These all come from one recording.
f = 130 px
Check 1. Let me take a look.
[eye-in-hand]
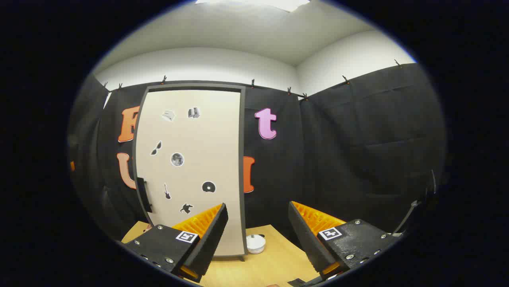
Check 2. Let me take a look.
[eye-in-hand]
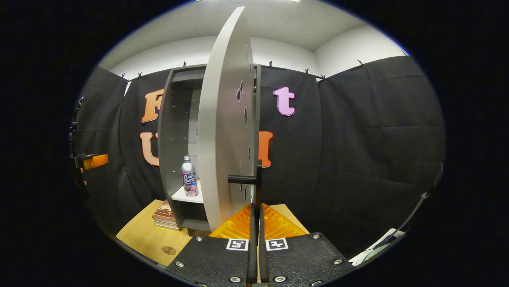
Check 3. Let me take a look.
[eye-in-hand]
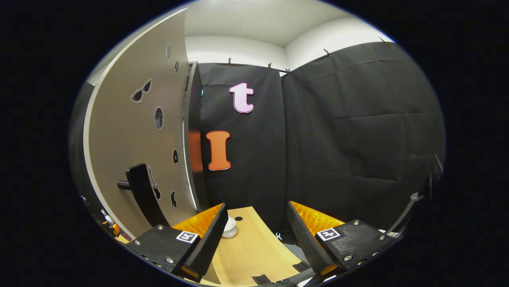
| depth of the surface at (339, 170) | 61.3cm |
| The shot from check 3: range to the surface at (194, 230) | 7.6cm |
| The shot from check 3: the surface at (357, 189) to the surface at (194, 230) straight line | 74.5cm |
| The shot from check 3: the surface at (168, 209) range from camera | 16.0cm |
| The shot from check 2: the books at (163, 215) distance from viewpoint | 48.7cm |
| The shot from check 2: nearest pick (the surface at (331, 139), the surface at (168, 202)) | the surface at (168, 202) |
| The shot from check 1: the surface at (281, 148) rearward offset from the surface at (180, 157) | 68.7cm |
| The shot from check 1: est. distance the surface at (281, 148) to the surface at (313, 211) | 93.8cm |
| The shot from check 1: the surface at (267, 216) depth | 91.7cm |
